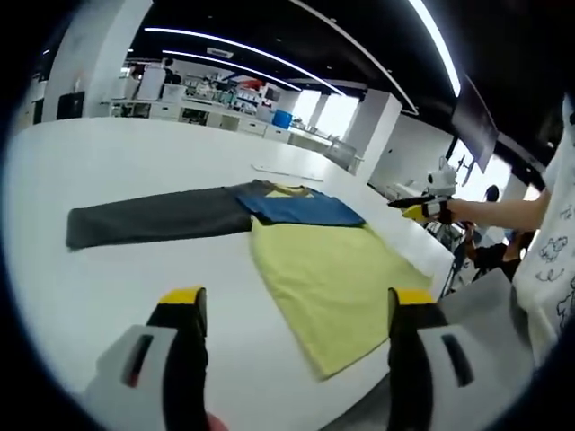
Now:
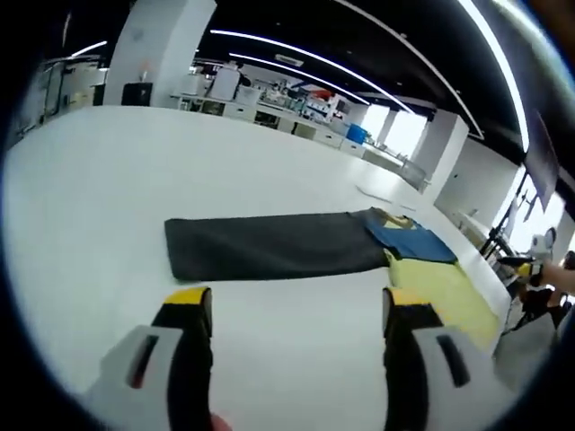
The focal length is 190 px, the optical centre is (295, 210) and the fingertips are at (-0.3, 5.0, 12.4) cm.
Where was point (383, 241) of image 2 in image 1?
[252, 208]
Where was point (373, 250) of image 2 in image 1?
[236, 216]
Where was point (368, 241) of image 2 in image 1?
[237, 209]
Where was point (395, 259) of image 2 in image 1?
[261, 224]
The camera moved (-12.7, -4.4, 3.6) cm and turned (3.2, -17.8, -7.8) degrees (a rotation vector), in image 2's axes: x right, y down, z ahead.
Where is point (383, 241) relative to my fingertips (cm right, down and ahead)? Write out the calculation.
In image 1: (252, 208)
Lens distortion: too large to triangulate
Depth: about 31.4 cm
Right of the camera: about 15.8 cm
Down from the camera: about 5.6 cm
Offset = (right, down, depth) - fingertips = (15.8, 5.6, 31.4) - (-0.3, 5.0, 12.4) = (16.1, 0.6, 19.0) cm
Between the fingers? no
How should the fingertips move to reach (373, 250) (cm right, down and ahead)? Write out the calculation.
In image 1: (236, 216)
Lens distortion: too large to triangulate
Depth: about 29.1 cm
Right of the camera: about 12.9 cm
Down from the camera: about 6.5 cm
Offset = (right, down, depth) - fingertips = (12.9, 6.5, 29.1) - (-0.3, 5.0, 12.4) = (13.2, 1.5, 16.7) cm
Between the fingers? no
